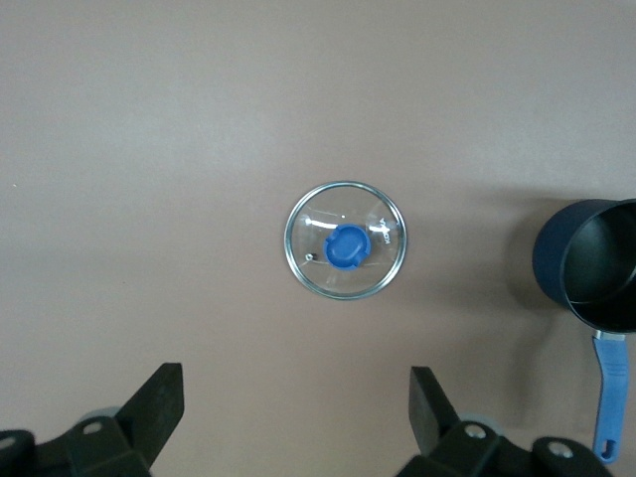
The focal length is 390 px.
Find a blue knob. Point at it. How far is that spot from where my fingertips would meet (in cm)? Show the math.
Where the fingertips would meet: at (296, 388), depth ≈ 16.4 cm
Blue knob: at (348, 245), depth ≈ 50.0 cm
Forward = object depth − fingertip depth = 50.0 − 16.4 = 33.6 cm
Right of the fingertips ≈ 4.5 cm
Down from the fingertips ≈ -5.8 cm
Total distance = √(forward² + right² + down²) = √(33.6² + 4.5² + (-5.8)²) = 34.4 cm
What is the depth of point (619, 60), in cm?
50.6
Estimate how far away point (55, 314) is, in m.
0.589
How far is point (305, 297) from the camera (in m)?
0.571
